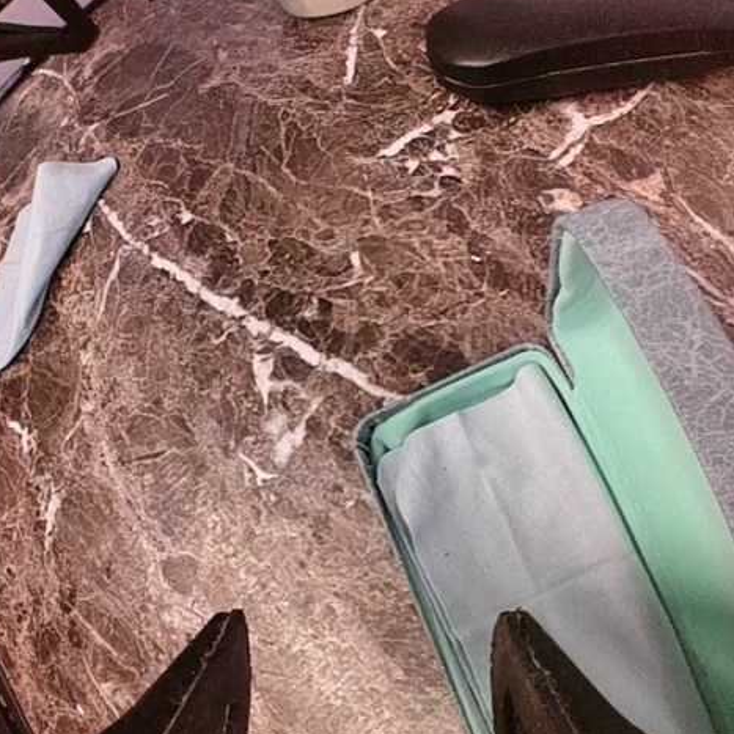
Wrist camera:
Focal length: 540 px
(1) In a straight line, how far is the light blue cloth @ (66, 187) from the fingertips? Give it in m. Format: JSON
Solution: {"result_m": 0.279}
